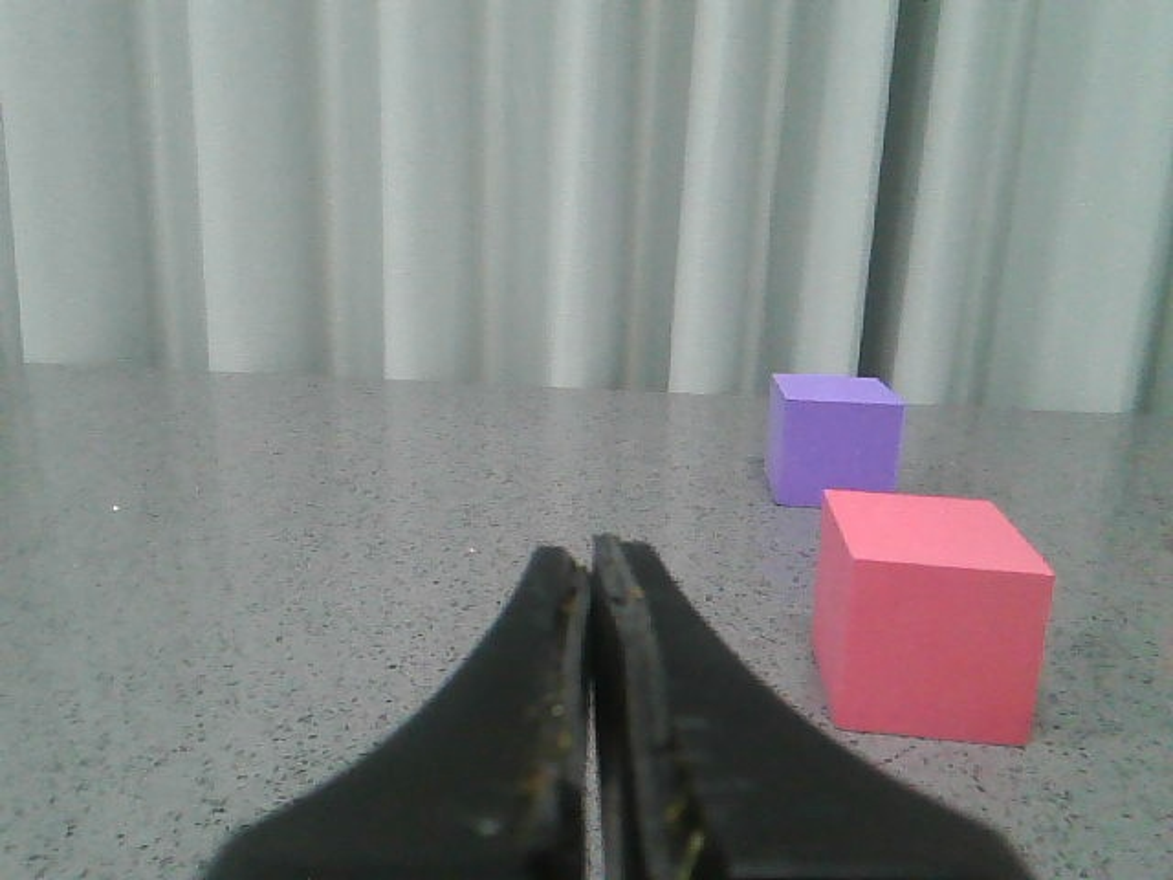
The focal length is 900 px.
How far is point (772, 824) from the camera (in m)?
0.059
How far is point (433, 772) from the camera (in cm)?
6.6
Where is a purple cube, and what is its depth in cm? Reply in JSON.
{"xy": [836, 426], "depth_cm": 47.1}
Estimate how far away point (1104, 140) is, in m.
0.658
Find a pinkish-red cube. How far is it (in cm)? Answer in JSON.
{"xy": [930, 585], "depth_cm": 27.7}
